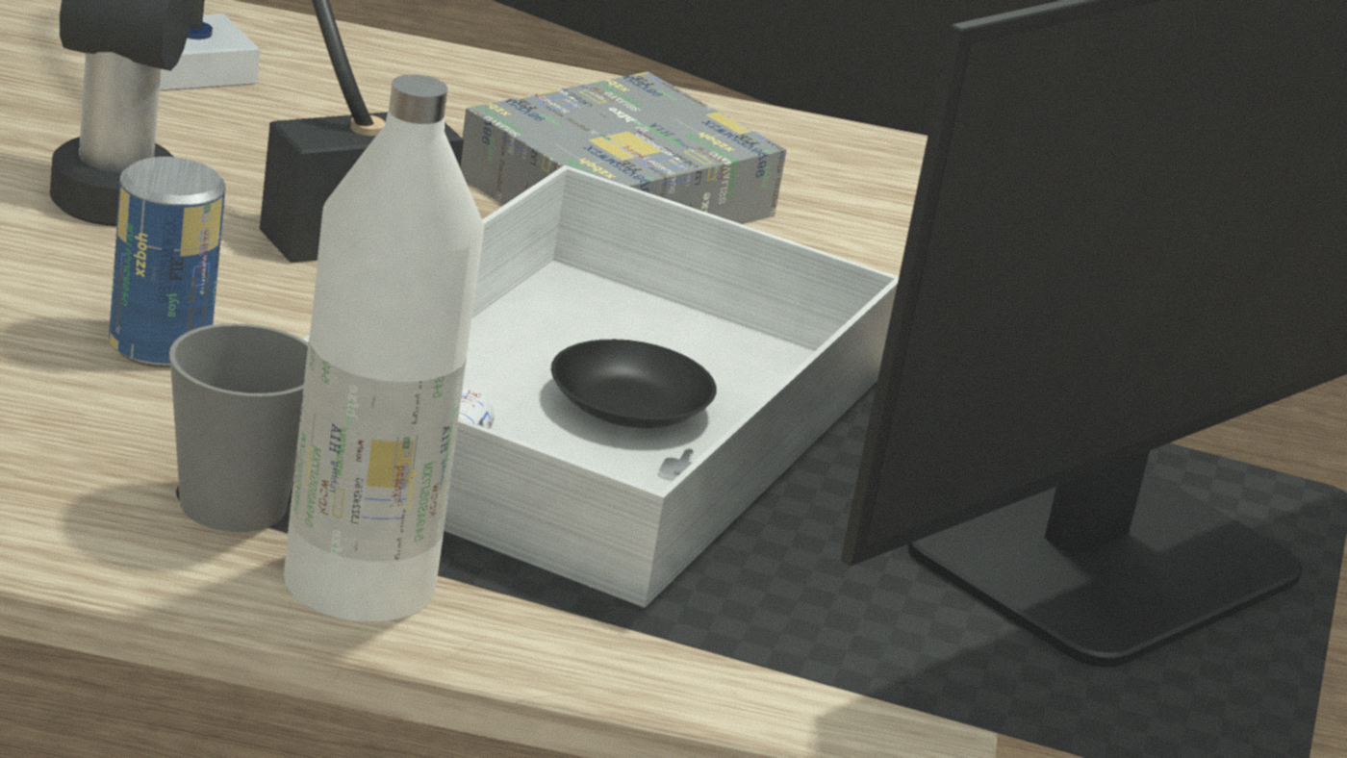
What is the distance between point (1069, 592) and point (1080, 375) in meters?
0.149

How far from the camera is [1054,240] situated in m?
1.704

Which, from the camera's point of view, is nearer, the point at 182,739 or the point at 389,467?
the point at 389,467

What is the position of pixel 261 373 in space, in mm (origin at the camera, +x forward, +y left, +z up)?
(1819, 246, 3)

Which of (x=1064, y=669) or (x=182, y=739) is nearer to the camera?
(x=1064, y=669)

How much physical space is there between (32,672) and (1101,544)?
5.525ft

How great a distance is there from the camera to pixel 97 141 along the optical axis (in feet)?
6.941

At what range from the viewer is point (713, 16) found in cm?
505.3

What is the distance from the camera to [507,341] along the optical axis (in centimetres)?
205.4

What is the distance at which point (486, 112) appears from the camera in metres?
2.264

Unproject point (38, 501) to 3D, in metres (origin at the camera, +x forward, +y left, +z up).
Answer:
(1.789, 0.373, -0.072)

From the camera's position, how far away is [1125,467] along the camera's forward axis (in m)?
1.893

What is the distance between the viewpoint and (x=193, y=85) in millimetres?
2358

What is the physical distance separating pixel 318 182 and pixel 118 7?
179 mm

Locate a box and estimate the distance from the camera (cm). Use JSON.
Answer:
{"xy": [625, 146], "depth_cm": 224.6}

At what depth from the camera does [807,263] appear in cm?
209.0

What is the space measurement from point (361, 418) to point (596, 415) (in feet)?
1.015

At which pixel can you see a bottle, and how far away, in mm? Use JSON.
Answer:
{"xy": [385, 369], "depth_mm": 1653}
